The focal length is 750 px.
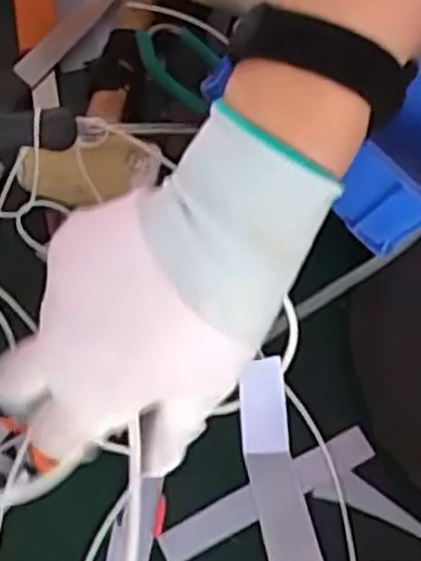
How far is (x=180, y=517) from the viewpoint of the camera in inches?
14.21

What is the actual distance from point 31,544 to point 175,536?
0.062 meters

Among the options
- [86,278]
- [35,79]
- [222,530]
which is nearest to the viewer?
[86,278]

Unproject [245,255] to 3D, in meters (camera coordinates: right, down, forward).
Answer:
(0.013, -0.010, 0.286)

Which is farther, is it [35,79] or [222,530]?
[35,79]

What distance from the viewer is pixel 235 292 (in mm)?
289

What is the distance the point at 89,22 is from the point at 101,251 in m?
0.266

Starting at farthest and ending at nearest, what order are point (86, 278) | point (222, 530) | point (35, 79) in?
1. point (35, 79)
2. point (222, 530)
3. point (86, 278)

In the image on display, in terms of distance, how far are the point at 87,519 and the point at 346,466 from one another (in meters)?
0.123

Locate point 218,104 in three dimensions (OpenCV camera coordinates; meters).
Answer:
(0.003, -0.071, 0.295)

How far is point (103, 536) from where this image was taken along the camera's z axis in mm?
350

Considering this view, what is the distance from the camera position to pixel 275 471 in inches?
14.79

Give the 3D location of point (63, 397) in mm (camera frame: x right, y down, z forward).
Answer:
(-57, 43, 302)

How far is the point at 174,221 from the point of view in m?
0.289

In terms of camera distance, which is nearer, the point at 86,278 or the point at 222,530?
the point at 86,278

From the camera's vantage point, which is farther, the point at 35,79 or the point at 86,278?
the point at 35,79

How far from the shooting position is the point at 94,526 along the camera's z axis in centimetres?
35.0

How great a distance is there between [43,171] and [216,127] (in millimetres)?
132

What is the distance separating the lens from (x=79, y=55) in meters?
0.476

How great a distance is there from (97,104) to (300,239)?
0.194m

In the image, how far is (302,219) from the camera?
0.287 meters

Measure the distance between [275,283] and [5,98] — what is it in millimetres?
233

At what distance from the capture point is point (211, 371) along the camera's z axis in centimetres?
30.0
